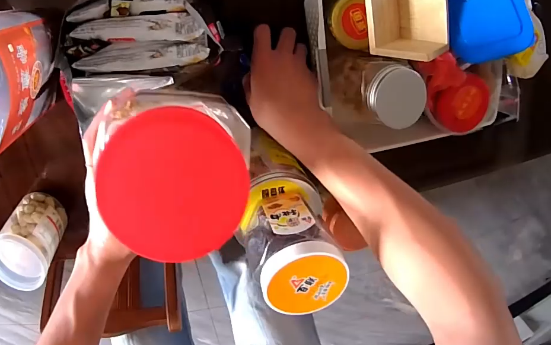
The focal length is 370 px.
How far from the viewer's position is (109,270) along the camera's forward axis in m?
0.326

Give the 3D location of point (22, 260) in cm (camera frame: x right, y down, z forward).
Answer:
(-36.1, 13.3, 42.7)

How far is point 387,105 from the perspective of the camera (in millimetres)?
342

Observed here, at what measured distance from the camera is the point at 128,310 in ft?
2.085

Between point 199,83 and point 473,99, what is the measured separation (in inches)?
13.96

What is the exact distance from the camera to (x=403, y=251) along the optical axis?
0.287 meters

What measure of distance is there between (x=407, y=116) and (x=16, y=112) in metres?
0.375

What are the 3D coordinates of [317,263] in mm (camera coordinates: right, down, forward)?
(34, 72, 282)

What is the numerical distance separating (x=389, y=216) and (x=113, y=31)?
1.131ft

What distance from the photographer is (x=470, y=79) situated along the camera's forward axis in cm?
42.8

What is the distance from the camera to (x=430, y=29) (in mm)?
379

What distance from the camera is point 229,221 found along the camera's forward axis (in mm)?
207

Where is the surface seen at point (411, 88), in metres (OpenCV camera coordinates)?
(0.137, -0.082, 0.342)

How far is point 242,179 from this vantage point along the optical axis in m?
0.208

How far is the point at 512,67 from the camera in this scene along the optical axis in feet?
1.752
